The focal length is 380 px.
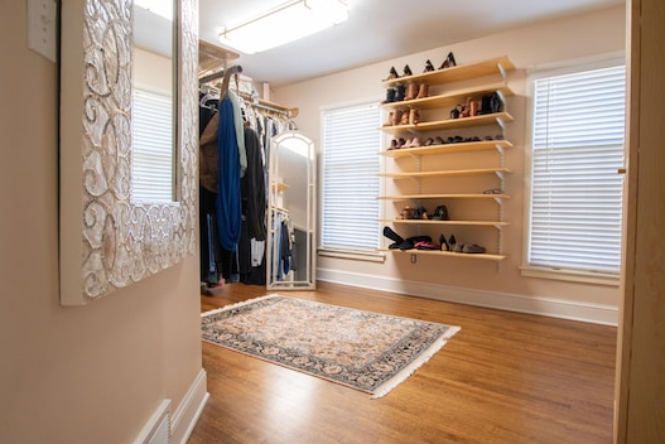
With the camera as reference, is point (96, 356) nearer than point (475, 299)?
Yes

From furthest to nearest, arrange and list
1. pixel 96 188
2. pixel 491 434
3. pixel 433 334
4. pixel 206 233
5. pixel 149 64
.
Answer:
1. pixel 433 334
2. pixel 206 233
3. pixel 491 434
4. pixel 149 64
5. pixel 96 188

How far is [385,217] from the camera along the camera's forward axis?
4094 millimetres

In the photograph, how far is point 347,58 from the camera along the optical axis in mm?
3976

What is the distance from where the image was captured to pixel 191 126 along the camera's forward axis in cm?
152

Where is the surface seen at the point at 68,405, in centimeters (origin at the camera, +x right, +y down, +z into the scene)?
(-54, 38, 83)

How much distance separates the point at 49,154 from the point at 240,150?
1.39 metres

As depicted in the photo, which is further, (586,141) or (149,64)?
(586,141)

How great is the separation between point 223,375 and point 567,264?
8.98 ft

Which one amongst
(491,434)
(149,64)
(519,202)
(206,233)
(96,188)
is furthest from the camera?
(519,202)

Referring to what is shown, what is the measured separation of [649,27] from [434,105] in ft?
9.39

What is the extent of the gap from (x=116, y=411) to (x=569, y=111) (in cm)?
347

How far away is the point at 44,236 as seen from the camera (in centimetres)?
75

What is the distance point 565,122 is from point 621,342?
266 cm

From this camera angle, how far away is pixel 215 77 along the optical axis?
2.44m

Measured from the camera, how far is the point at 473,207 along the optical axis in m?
3.49

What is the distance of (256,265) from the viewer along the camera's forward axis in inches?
153

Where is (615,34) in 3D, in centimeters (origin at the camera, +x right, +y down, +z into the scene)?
(216, -143, 279)

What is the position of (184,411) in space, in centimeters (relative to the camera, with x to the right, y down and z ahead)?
(-56, 73, 151)

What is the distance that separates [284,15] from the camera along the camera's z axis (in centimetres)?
301

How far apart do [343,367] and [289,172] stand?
8.80 ft

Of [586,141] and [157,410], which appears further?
[586,141]

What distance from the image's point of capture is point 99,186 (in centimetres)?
83
